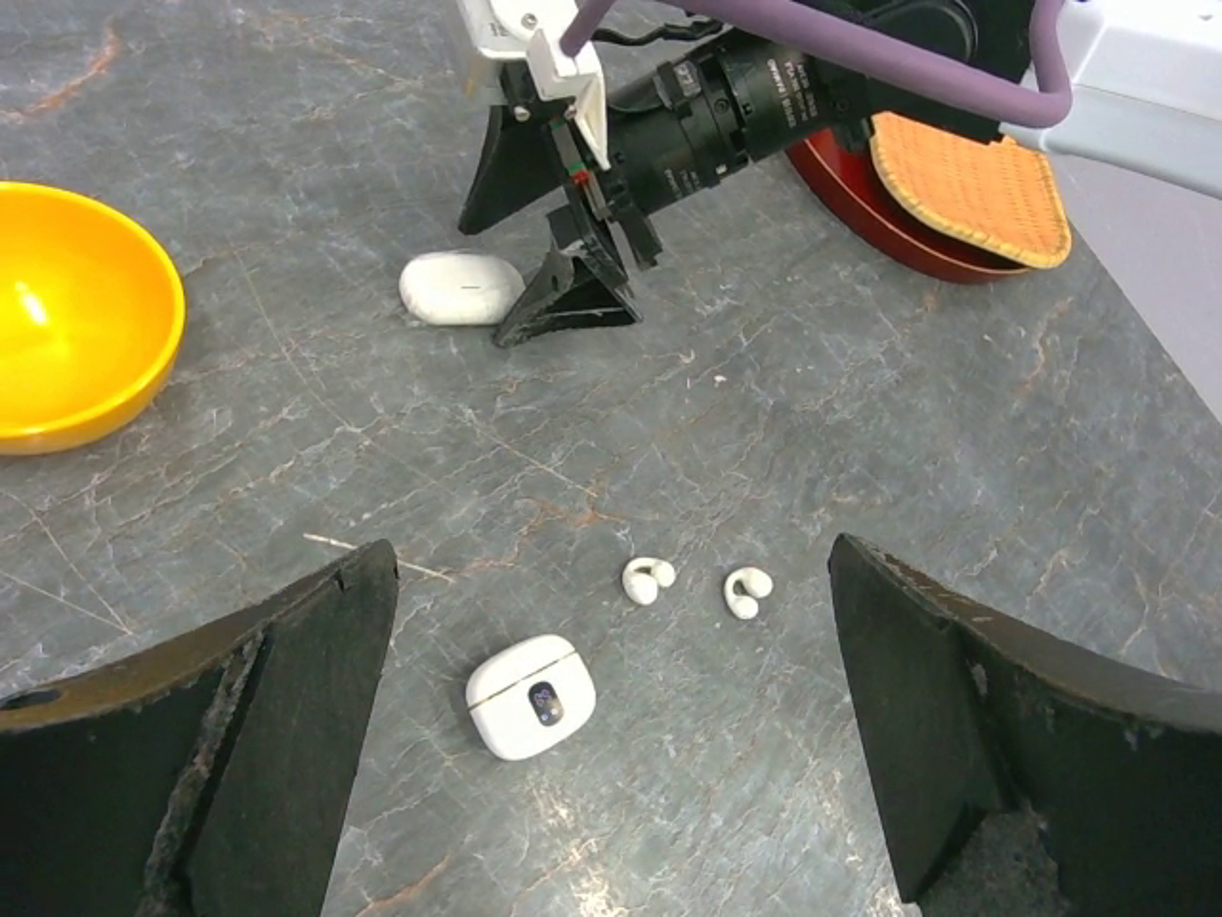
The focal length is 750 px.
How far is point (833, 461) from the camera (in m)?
0.47
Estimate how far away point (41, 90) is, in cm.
37.6
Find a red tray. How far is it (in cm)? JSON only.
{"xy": [883, 226], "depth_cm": 56.4}
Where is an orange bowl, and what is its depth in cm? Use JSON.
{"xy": [77, 316], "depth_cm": 31.6}
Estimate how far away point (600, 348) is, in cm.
44.1
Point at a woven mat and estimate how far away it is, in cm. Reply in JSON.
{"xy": [965, 188], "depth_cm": 65.0}
